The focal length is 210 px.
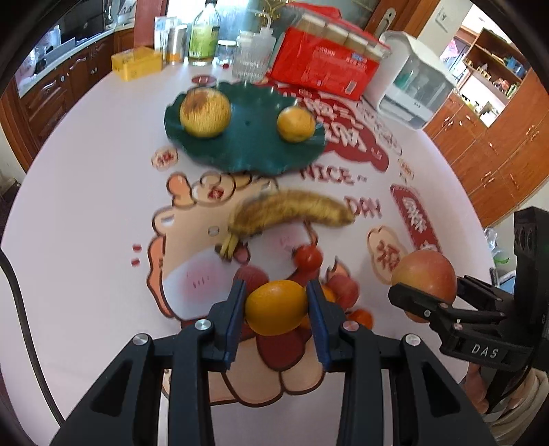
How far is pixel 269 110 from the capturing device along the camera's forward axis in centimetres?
32.2

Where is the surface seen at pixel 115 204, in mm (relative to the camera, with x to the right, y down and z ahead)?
(-173, -31, 183)

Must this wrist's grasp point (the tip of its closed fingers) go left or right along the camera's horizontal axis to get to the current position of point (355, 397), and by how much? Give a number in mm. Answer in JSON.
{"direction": "right", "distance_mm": 22}

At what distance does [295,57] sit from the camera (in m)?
0.35

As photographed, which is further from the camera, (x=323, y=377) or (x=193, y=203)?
(x=193, y=203)

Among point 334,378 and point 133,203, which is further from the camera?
point 133,203

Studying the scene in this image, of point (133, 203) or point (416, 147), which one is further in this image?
point (416, 147)

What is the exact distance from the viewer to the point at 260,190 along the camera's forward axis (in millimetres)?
243

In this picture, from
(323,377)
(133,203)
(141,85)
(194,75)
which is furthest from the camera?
(194,75)

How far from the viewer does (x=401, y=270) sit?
153 millimetres

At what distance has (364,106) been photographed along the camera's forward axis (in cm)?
51.5

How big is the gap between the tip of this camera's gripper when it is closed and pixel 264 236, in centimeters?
9.2

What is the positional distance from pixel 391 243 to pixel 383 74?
52.4 cm

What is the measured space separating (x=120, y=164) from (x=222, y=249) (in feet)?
0.59

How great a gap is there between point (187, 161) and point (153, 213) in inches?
3.22

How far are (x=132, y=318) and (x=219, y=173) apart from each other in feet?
0.60

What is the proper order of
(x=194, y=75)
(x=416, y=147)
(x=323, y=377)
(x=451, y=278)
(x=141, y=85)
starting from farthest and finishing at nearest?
(x=416, y=147) → (x=194, y=75) → (x=141, y=85) → (x=323, y=377) → (x=451, y=278)

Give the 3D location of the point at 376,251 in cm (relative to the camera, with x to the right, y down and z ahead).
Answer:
(13.4, 2.4, 25.2)

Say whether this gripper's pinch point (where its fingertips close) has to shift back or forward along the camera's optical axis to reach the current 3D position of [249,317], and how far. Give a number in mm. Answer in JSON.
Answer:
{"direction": "back", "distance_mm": 27}

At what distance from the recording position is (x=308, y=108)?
385 mm

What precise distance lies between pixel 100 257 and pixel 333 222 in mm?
249

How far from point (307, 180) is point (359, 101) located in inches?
18.43

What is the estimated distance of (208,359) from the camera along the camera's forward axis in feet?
0.20

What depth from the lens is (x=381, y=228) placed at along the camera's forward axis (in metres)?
0.27

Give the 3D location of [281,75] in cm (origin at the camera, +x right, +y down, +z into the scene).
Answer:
(1.9, -37.6, 40.3)

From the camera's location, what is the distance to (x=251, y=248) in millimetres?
206

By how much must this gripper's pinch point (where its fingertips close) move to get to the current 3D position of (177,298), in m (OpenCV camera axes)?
(-0.083, 0.023, 0.034)
